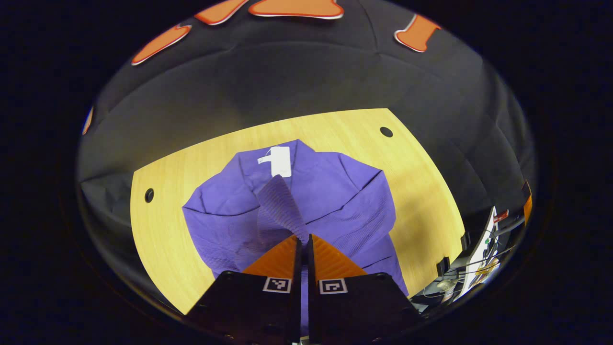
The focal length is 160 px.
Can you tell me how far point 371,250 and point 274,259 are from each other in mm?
269

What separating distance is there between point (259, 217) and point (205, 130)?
343 mm

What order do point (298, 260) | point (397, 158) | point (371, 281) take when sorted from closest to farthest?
point (371, 281) → point (298, 260) → point (397, 158)

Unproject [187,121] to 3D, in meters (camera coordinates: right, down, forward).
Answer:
(-0.325, -0.170, 0.307)

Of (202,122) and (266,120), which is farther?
(266,120)

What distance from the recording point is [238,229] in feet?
0.878

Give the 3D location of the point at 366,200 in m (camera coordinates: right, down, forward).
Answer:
(0.138, 0.063, 0.324)

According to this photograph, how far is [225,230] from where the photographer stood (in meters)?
0.265

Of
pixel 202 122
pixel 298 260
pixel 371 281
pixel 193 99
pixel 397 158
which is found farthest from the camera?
pixel 397 158

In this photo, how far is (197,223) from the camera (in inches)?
10.51

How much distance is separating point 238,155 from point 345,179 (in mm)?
287

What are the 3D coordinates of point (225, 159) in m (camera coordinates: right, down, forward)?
(-0.222, -0.052, 0.385)

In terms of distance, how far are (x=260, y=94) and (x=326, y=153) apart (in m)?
0.251

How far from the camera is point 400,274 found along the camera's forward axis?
0.771 feet

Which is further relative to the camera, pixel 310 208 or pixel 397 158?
pixel 397 158

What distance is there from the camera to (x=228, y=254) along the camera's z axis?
0.779ft

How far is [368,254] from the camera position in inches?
10.67

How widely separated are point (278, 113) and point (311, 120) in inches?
4.49

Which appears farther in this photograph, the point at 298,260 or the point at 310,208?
the point at 310,208

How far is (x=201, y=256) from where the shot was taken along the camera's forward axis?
22.5 cm

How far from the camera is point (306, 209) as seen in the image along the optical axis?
1.080ft

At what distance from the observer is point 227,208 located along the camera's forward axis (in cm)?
31.4

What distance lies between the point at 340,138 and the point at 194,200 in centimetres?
45.7
